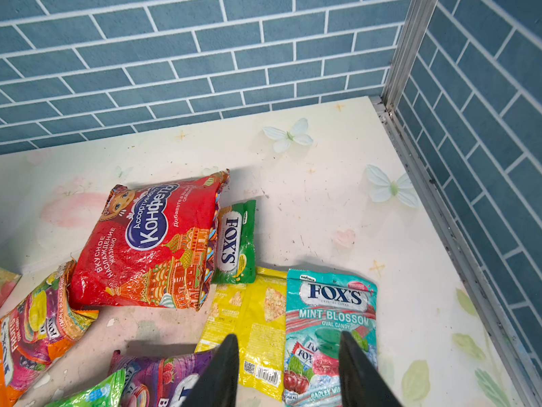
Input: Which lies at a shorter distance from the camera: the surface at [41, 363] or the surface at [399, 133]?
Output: surface at [41, 363]
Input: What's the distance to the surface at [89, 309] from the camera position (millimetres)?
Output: 358
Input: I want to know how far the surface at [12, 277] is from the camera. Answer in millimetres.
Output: 411
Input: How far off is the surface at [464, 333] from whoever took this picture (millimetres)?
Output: 297
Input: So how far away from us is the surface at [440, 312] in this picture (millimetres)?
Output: 313
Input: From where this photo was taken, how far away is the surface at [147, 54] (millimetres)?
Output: 465
